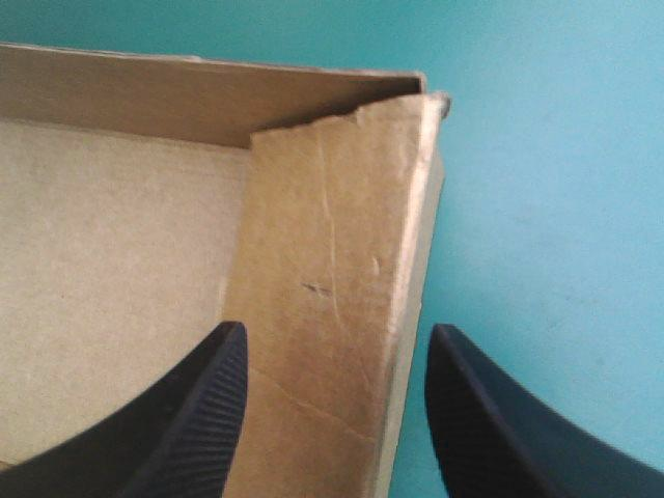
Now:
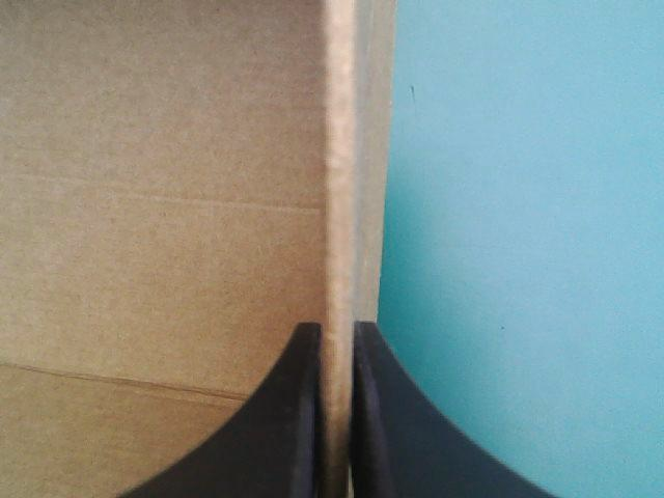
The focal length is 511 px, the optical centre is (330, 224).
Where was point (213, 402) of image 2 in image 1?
out of view
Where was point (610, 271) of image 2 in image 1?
out of view
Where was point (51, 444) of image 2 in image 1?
out of view
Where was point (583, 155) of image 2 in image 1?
out of view
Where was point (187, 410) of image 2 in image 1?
out of view
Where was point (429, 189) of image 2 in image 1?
out of view
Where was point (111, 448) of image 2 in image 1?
out of view
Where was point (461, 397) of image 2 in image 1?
out of view
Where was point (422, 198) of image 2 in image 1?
out of view
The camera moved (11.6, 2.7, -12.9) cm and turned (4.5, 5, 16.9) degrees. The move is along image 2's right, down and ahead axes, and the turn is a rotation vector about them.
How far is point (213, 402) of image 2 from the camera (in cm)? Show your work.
In image 1: out of view, so can't triangulate
Depth by eye ≈ 19.6 cm
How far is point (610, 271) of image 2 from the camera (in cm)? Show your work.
In image 1: out of view, so can't triangulate
Depth by eye ≈ 31.0 cm
